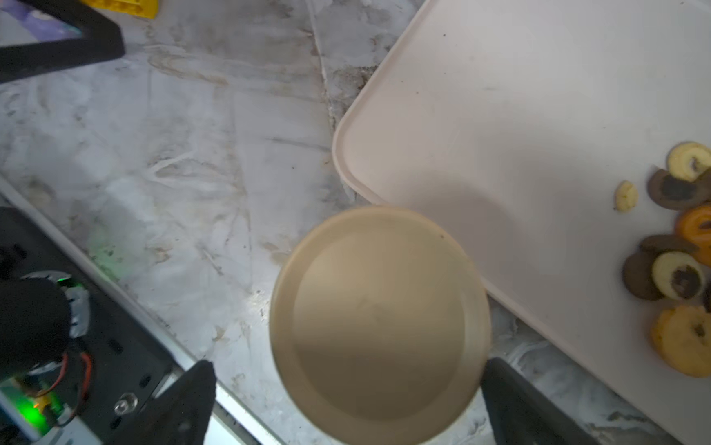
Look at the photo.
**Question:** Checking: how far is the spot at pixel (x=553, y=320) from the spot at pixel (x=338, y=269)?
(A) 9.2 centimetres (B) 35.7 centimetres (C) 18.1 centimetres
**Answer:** C

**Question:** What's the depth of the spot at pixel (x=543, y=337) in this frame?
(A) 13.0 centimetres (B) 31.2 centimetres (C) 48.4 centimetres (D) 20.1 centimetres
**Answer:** D

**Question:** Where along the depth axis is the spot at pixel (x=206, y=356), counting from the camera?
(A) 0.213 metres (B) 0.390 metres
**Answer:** A

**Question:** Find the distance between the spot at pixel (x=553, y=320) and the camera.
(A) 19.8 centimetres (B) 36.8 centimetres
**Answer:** A

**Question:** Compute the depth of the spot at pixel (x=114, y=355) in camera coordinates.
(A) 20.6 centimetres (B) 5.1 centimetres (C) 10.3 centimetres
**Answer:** A

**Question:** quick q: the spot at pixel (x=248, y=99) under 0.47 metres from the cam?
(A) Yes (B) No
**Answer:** A

